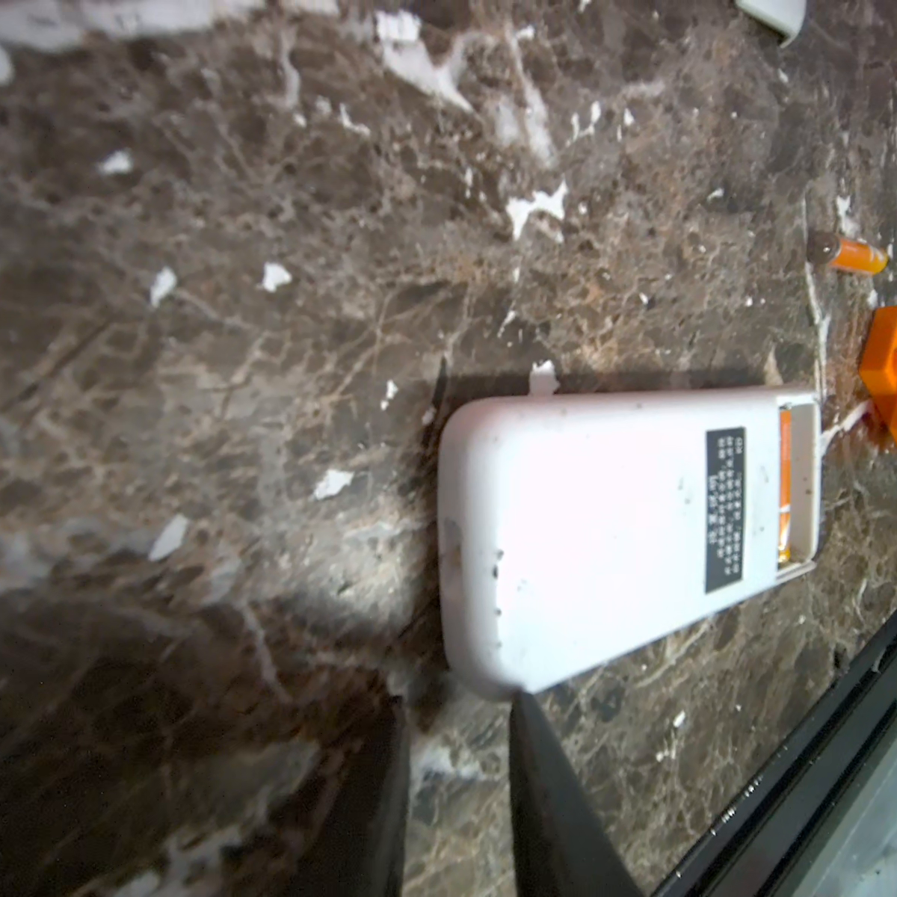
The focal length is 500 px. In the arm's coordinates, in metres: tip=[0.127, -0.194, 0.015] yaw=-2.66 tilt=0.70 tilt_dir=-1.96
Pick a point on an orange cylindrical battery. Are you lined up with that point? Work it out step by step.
Orange cylindrical battery: at (835, 250)
Going straight down, the gripper lands at: (424, 703)
Error right in the picture ≈ 0.174 m
Error up in the picture ≈ 0.110 m
Picture right, in the arm's axes = (cos(yaw), sin(yaw)) = (cos(-2.66), sin(-2.66)) = (-0.886, -0.463)
Picture up, in the arm's axes = (-sin(yaw), cos(yaw)) = (0.463, -0.886)
Move = error right × picture right + error up × picture up = 0.174 × (-0.886, -0.463) + 0.110 × (0.463, -0.886) = (-0.103, -0.178) m
Target = tip + move = (0.127, -0.194) + (-0.103, -0.178) = (0.024, -0.372) m
Length of the move = √((-0.103)² + (-0.178)²) = 0.206 m
Lined up (within 0.02 m)? 0.206 ≥ 0.02, so no
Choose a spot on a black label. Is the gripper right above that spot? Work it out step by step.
Black label: at (725, 440)
Going straight down, the gripper lands at: (424, 703)
Error right in the picture ≈ 0.074 m
Error up in the picture ≈ 0.048 m
Picture right, in the arm's axes = (cos(yaw), sin(yaw)) = (cos(-2.66), sin(-2.66)) = (-0.886, -0.463)
Picture up, in the arm's axes = (-sin(yaw), cos(yaw)) = (0.463, -0.886)
Move = error right × picture right + error up × picture up = 0.074 × (-0.886, -0.463) + 0.048 × (0.463, -0.886) = (-0.043, -0.077) m
Target = tip + move = (0.127, -0.194) + (-0.043, -0.077) = (0.084, -0.271) m
Length of the move = √((-0.043)² + (-0.077)²) = 0.088 m
Lined up (within 0.02 m)? 0.088 ≥ 0.02, so no
